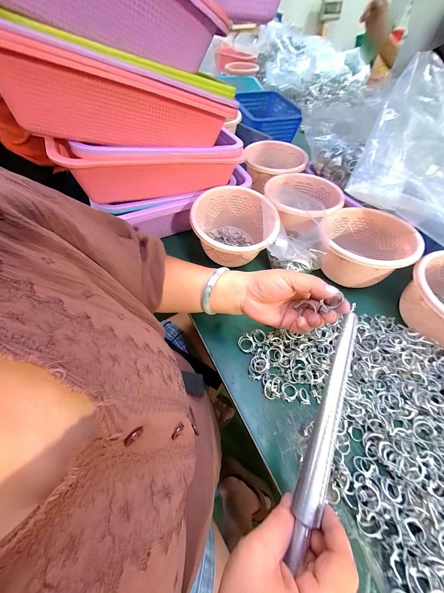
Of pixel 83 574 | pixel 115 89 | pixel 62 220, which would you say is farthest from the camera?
pixel 115 89

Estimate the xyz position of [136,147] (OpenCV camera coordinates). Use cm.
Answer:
(-11.9, -20.7, 29.3)

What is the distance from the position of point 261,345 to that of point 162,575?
0.775 ft

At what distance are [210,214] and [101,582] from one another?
43.4cm

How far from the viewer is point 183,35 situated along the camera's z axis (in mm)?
238

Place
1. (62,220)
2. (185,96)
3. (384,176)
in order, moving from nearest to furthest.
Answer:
(62,220)
(185,96)
(384,176)

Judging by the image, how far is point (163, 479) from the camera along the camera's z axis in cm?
15.8

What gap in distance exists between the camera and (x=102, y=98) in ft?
0.795

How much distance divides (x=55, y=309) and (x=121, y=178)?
26.2 centimetres

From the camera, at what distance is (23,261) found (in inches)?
5.35

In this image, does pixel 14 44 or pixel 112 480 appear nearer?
pixel 112 480

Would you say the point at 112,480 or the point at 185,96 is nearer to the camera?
the point at 112,480

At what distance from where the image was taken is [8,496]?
10.3 centimetres

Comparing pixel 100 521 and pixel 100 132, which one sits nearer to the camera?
pixel 100 521

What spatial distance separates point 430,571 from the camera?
0.195 meters

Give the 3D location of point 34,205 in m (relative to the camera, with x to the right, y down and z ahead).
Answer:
(-0.130, -0.063, 0.146)

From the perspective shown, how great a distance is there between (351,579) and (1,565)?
199mm

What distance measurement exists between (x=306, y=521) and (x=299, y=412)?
0.116 m

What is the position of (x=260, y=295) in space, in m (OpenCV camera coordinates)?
(0.045, -0.002, 0.246)

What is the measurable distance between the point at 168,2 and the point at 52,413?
36.6 centimetres

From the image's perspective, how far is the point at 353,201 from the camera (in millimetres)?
419

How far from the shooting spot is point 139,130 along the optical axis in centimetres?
28.6

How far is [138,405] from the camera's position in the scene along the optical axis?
14.0 cm
